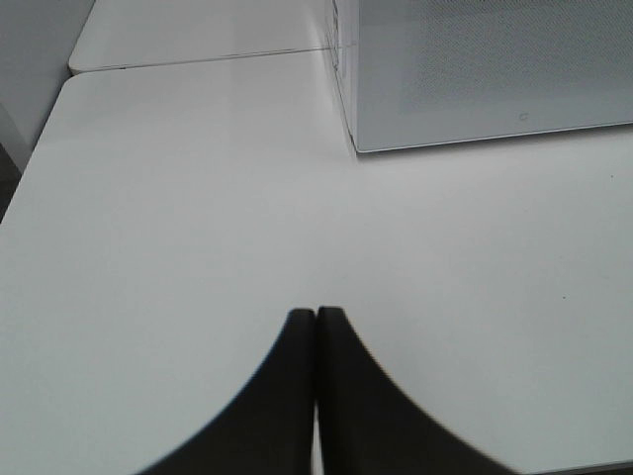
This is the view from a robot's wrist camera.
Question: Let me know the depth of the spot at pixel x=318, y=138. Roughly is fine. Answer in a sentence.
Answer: It's 56 cm away.

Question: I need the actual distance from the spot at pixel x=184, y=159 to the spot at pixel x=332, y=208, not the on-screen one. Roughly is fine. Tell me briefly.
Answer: About 18 cm.

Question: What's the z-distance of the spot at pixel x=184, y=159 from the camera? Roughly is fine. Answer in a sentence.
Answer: Its depth is about 54 cm.

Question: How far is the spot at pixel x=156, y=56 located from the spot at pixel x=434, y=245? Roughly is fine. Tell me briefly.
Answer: Approximately 49 cm.

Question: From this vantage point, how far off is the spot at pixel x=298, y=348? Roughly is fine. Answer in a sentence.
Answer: The camera is 9 cm from the spot at pixel x=298, y=348.

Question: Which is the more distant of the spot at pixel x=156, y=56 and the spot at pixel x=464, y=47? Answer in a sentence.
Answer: The spot at pixel x=156, y=56 is further away.

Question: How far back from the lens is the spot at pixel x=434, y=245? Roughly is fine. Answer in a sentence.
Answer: It's roughly 44 cm from the lens.

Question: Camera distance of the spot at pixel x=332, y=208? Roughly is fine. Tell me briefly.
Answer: Depth: 48 cm.

